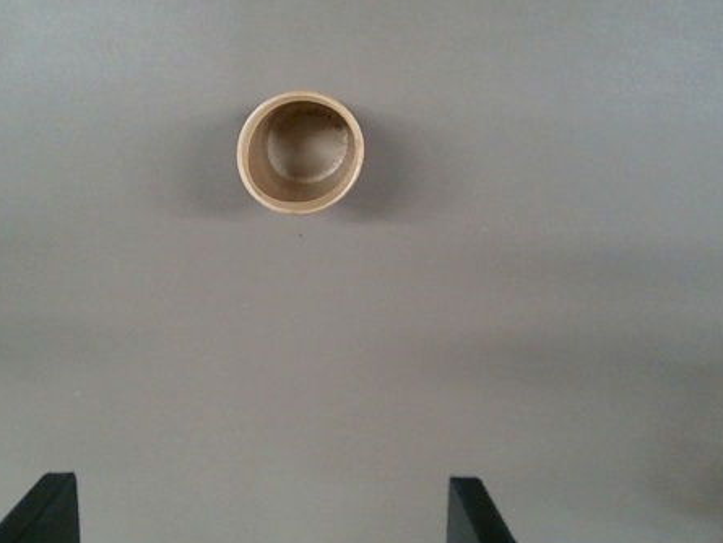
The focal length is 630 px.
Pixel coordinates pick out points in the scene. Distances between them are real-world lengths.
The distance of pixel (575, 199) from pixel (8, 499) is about 61.3 centimetres.
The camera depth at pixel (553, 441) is 60.5 centimetres.
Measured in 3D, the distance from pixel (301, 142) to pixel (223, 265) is 12.9 centimetres.
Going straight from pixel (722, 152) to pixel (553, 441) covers 29.1 centimetres.
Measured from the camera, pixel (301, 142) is 51.8 centimetres away.
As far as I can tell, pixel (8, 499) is 60.6 centimetres from the camera.
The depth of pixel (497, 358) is 58.1 centimetres.
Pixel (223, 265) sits 55.1 centimetres from the camera.
